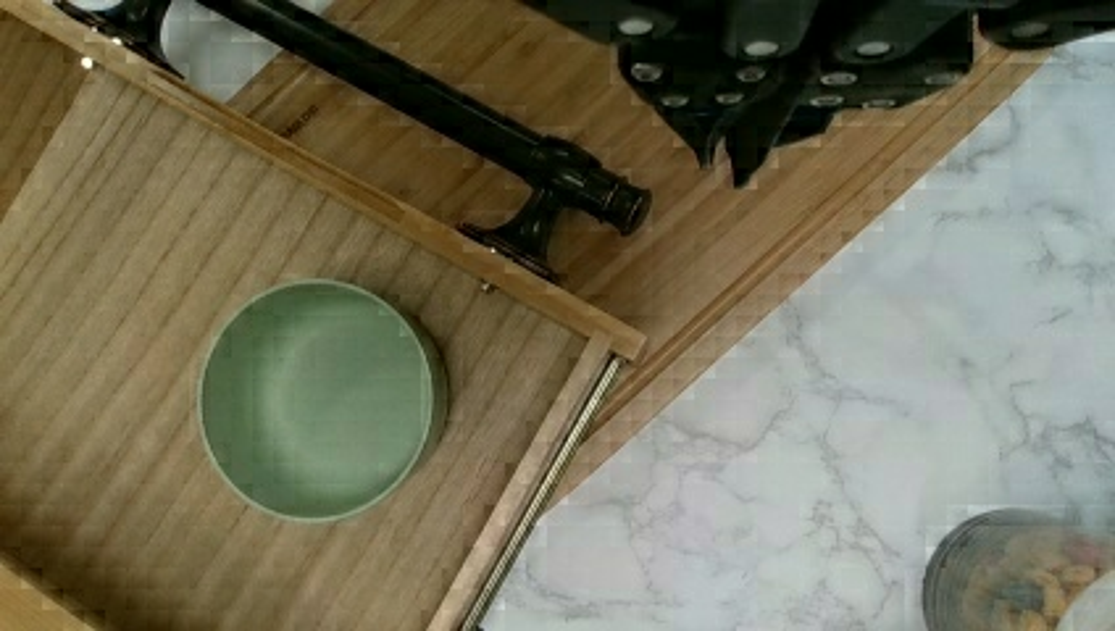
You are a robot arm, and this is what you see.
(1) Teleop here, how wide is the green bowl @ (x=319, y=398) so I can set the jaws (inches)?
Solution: Best guess: 4.5 in.
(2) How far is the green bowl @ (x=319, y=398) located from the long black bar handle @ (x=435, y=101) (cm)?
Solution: It comes to 16.8 cm.
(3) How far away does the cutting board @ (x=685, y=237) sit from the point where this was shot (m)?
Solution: Roughly 0.440 m.
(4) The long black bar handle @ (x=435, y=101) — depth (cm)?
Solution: 38.1 cm, roughly.
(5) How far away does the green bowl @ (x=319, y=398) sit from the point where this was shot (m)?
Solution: I'd say 0.430 m.
